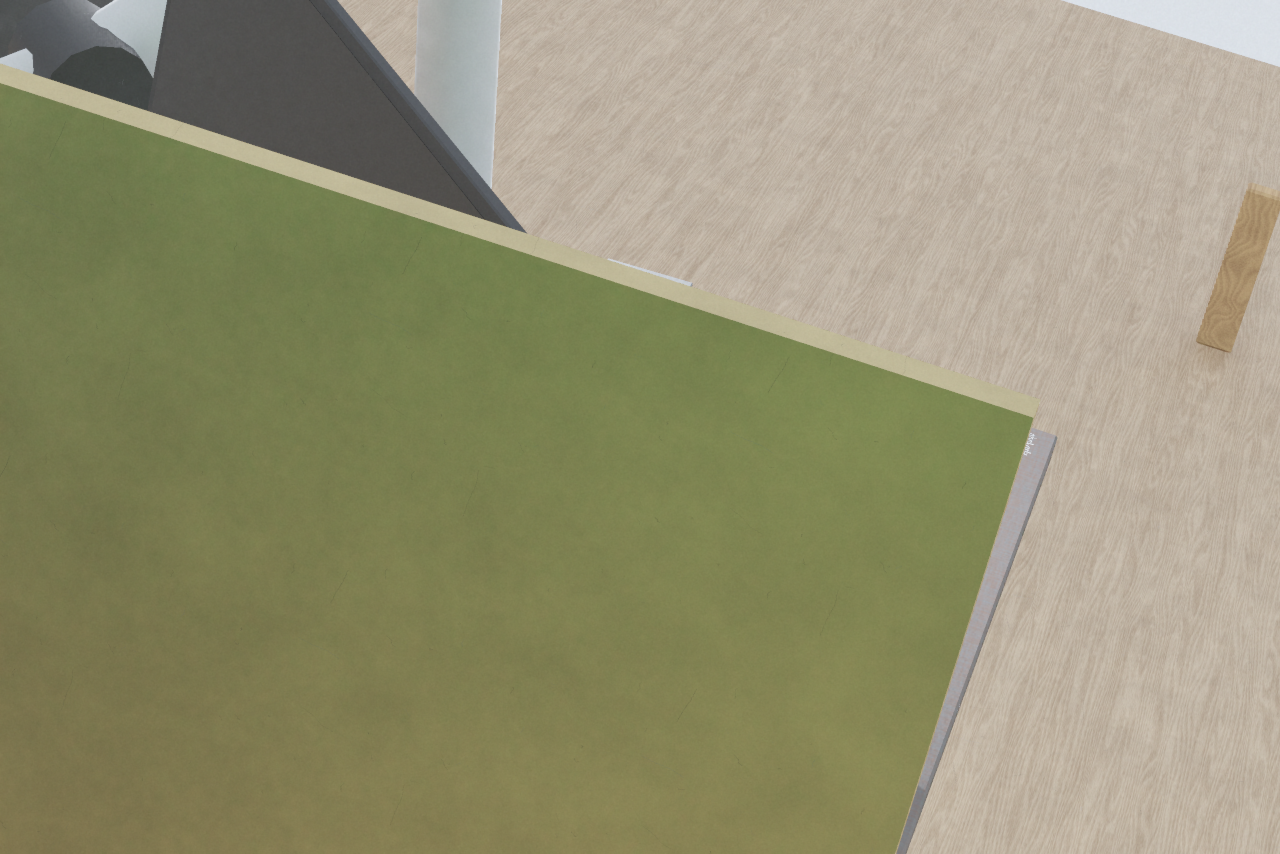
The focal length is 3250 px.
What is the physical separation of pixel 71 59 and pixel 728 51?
367.5 cm

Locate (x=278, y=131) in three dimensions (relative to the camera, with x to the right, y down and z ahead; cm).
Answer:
(-19.9, -16.3, 179.1)

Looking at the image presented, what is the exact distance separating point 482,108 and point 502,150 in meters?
2.731

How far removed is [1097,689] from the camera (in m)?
3.930

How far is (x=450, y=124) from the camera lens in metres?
2.337

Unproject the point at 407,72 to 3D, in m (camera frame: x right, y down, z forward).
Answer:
(-0.377, -0.575, 5.270)

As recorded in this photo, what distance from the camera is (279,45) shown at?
5.878 feet

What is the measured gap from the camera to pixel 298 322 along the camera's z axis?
135.9 centimetres

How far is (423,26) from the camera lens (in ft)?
7.586

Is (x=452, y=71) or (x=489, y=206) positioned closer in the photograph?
(x=489, y=206)

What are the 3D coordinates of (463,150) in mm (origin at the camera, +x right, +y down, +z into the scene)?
(-127, -200, 2348)

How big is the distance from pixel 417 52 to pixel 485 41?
54 mm

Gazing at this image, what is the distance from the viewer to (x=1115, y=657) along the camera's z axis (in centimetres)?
401.6

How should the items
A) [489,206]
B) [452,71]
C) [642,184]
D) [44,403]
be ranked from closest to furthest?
[44,403] < [489,206] < [452,71] < [642,184]

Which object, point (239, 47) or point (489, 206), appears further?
point (239, 47)

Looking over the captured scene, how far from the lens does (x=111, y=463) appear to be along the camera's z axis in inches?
55.42

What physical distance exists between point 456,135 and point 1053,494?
2192mm

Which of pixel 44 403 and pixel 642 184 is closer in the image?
pixel 44 403

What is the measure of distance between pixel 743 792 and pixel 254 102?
61.2 centimetres

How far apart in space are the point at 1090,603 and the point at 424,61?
200.8 cm

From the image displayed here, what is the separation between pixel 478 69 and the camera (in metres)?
2.321

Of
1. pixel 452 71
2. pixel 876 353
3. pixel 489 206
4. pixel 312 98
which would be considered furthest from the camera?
pixel 452 71

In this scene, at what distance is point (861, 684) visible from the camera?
1.355 m
